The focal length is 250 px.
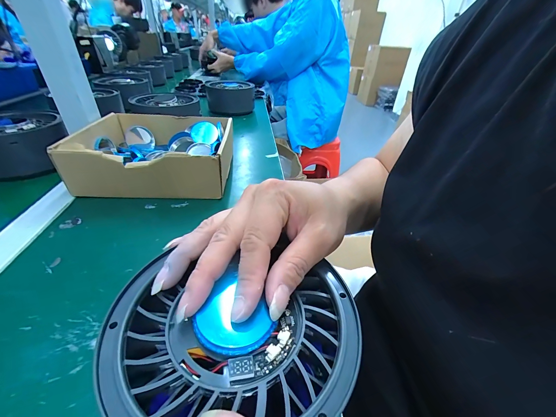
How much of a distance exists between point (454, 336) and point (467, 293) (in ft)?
0.08

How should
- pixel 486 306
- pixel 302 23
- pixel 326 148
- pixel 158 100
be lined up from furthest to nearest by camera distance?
pixel 326 148 → pixel 302 23 → pixel 158 100 → pixel 486 306

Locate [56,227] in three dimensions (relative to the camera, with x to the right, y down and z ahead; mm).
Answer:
(-260, 22, 295)

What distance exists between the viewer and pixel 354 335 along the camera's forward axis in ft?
0.45

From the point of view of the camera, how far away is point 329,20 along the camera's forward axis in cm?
106.7

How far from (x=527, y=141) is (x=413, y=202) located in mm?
82

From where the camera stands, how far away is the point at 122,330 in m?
0.13

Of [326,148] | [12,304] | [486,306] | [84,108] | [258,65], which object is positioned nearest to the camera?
[486,306]

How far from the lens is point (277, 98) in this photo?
163.2 cm

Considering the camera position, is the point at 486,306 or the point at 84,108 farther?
the point at 84,108

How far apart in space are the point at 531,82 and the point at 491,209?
0.251ft

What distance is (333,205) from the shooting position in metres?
0.18

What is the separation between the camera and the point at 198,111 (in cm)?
56.8

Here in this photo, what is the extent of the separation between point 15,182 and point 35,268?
0.24 meters

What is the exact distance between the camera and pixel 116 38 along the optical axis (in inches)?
54.64

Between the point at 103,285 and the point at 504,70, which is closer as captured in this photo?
the point at 504,70

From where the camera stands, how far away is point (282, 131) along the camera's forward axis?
1.22m

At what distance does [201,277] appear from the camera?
14.6 cm

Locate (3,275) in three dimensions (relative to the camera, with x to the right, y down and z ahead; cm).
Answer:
(-26.1, 6.4, 23.9)

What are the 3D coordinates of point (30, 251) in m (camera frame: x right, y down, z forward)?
(-0.261, 0.045, 0.264)

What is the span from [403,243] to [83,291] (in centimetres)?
28.0

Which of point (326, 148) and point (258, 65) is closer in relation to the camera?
point (258, 65)

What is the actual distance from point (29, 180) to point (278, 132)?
96.1cm
